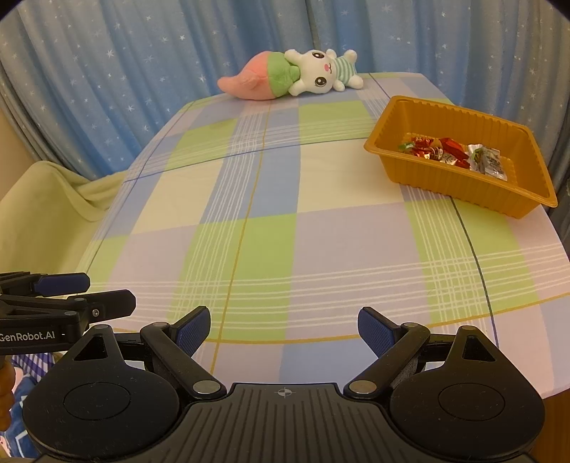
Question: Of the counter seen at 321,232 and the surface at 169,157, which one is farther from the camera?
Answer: surface at 169,157

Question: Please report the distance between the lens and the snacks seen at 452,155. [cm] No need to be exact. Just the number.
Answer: 31

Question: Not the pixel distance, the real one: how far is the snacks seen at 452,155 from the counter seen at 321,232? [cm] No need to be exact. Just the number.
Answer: 23

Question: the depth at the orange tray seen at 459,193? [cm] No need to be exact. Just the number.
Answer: 30

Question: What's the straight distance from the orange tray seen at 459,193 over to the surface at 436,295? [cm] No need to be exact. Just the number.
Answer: 15

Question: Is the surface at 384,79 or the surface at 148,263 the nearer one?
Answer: surface at 148,263

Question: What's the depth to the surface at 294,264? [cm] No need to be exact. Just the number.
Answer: 31

